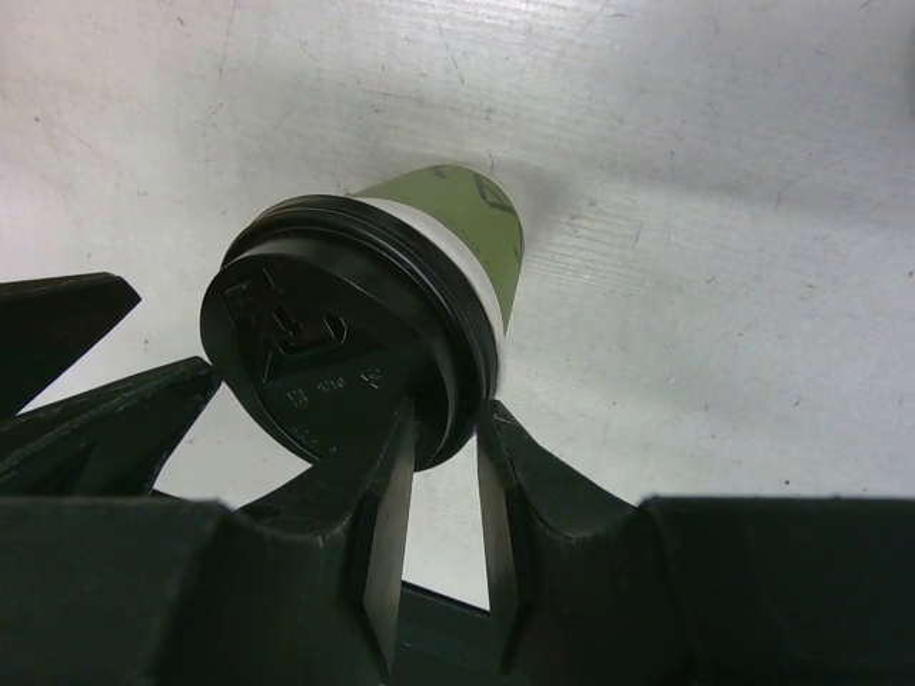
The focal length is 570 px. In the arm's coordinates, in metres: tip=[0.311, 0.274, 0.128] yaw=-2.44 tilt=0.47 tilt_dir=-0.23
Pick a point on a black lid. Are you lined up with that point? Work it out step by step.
Black lid: at (335, 315)
Where the gripper would land: (443, 412)
Gap right in the image: about -0.028 m
Gap up in the image: about 0.026 m
Image right, in the arm's axes = (cos(yaw), sin(yaw)) = (cos(-2.44), sin(-2.44)) = (-0.764, -0.645)
Image up, in the arm's axes = (-sin(yaw), cos(yaw)) = (0.645, -0.764)
Move = gap right * image right + gap up * image up = -0.028 * (-0.764, -0.645) + 0.026 * (0.645, -0.764) = (0.038, -0.002) m
Goal = tip + move = (0.311, 0.274) + (0.038, -0.002) = (0.349, 0.272) m
Distance to move = sqrt(0.038^2 + (-0.002)^2) = 0.038 m
Lined up (within 0.02 m)? 0.038 >= 0.02, so no
